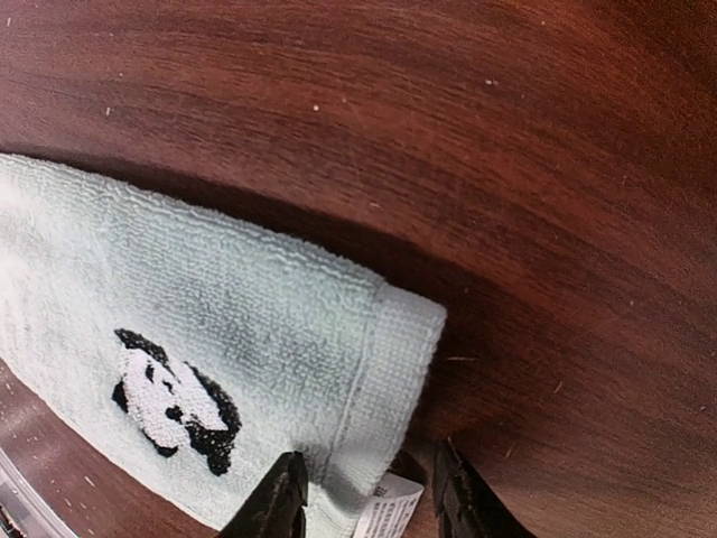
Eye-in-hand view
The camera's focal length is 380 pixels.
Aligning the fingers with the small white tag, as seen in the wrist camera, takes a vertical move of 1.7 cm down.
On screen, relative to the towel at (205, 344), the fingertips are lower.
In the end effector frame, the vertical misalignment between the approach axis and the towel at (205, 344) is 2.8 cm up.
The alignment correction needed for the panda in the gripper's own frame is 6.3 cm left and 0.3 cm up.
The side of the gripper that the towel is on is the left.
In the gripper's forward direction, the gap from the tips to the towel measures 1.8 cm.
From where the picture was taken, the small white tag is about 9.4 cm away.
